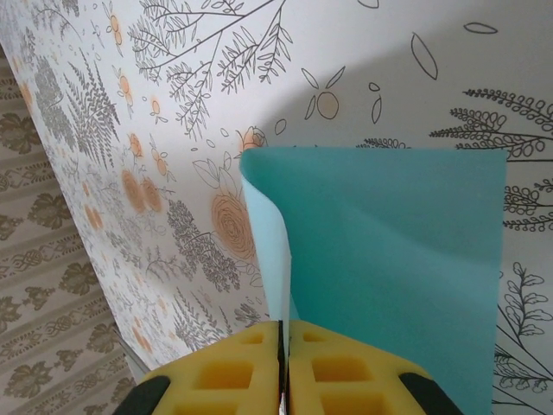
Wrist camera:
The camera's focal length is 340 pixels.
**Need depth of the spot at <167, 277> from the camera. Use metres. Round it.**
0.31 m

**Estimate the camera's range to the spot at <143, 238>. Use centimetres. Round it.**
32 cm

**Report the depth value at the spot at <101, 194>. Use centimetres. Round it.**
38 cm

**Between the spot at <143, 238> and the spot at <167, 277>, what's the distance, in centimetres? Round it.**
5 cm

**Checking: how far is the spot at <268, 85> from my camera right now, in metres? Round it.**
0.13 m

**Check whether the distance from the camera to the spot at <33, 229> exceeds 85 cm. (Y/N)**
N

